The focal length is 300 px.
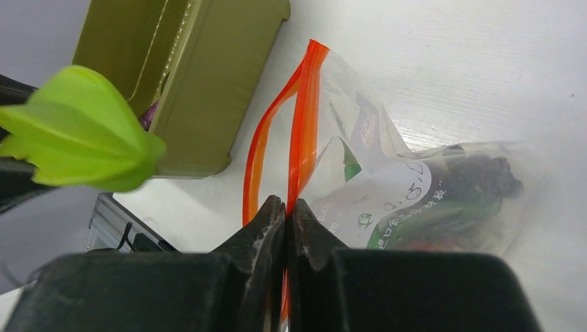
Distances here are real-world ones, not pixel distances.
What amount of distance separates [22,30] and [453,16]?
0.696 m

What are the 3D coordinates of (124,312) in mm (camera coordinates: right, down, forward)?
(-17, 15, 30)

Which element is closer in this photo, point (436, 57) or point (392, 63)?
point (436, 57)

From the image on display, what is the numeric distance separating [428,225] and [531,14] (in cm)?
23.6

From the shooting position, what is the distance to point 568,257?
263 millimetres

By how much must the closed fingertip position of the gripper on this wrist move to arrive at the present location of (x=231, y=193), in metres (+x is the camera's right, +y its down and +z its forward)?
(-0.094, 0.028, 0.336)

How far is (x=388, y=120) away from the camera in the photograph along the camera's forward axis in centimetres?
35.7

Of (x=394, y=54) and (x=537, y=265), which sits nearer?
(x=537, y=265)

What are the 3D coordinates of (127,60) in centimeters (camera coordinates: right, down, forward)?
(-29.7, -18.9, 53.6)

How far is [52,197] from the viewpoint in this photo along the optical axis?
642 mm

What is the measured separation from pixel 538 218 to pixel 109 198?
766 mm

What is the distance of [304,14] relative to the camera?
0.446 meters

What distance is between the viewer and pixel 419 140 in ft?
1.117

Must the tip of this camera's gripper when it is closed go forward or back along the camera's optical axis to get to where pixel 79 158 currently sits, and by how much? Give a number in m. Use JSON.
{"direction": "back", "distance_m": 0.023}

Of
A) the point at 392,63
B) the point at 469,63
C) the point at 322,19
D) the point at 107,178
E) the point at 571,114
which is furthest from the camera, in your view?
the point at 322,19

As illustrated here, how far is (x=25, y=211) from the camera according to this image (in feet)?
2.006

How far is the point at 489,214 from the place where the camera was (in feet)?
0.974

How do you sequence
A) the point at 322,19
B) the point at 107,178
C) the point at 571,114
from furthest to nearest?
the point at 322,19 → the point at 571,114 → the point at 107,178

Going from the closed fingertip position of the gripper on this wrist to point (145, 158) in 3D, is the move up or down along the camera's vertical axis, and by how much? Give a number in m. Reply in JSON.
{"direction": "up", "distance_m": 0.021}

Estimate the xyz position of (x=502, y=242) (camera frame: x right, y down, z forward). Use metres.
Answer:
(0.206, 0.076, 0.289)

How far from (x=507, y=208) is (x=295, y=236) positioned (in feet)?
0.935

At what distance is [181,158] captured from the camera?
39.8 centimetres

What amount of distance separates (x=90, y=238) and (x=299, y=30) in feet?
2.217

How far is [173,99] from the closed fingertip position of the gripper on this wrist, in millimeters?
253

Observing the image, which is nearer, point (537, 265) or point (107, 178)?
point (107, 178)

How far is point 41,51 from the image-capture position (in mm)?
557

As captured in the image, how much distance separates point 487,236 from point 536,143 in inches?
3.99
